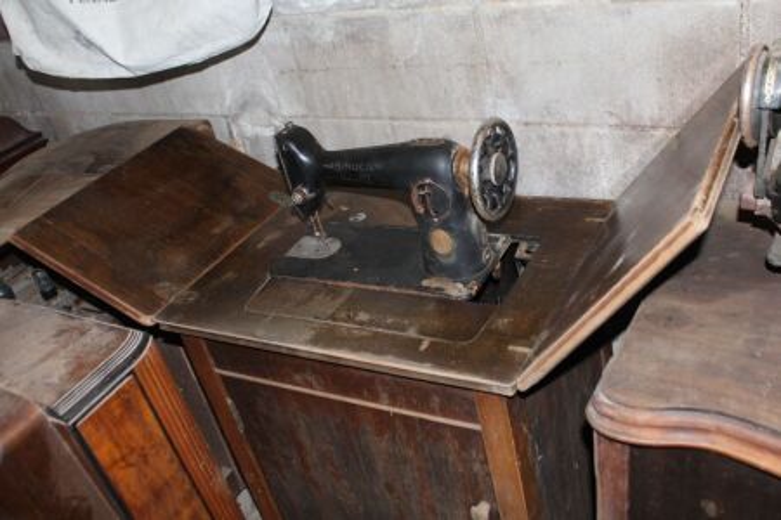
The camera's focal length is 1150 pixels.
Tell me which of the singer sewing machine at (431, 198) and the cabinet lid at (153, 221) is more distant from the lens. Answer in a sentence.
Of the singer sewing machine at (431, 198) and the cabinet lid at (153, 221), the more remote from the camera is the cabinet lid.
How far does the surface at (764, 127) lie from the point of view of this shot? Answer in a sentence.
From where the picture was taken, the surface at (764, 127) is about 1.55 m away.
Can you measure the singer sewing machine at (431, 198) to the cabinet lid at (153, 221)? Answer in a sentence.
Measured in 3D, the distance from the singer sewing machine at (431, 198) to the cabinet lid at (153, 221) is 0.58 m.
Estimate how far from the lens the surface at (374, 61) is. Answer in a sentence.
From where the picture was taken, the surface at (374, 61) is about 2.11 m away.
